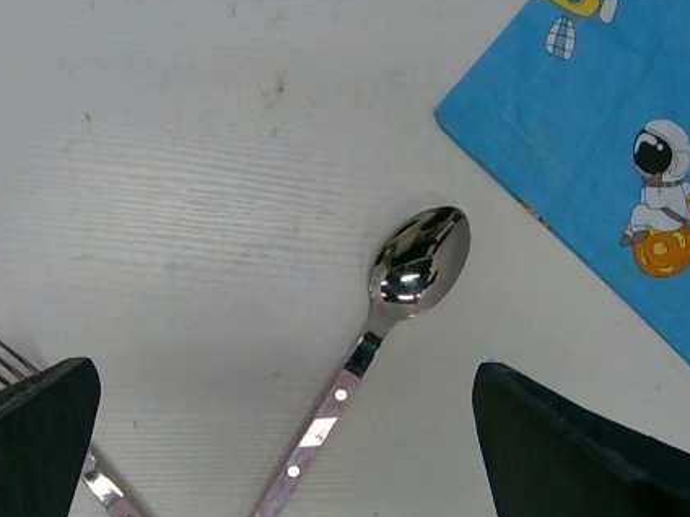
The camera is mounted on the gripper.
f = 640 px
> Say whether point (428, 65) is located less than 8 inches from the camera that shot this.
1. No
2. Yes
1.
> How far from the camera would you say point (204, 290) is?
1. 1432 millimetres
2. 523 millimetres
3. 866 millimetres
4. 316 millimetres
4.
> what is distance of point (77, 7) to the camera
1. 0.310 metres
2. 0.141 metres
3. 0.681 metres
1.
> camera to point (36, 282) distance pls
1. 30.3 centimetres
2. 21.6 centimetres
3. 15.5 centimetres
1.
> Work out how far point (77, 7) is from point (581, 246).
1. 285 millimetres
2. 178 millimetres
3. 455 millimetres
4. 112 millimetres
1.
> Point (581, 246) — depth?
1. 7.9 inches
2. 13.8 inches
2.
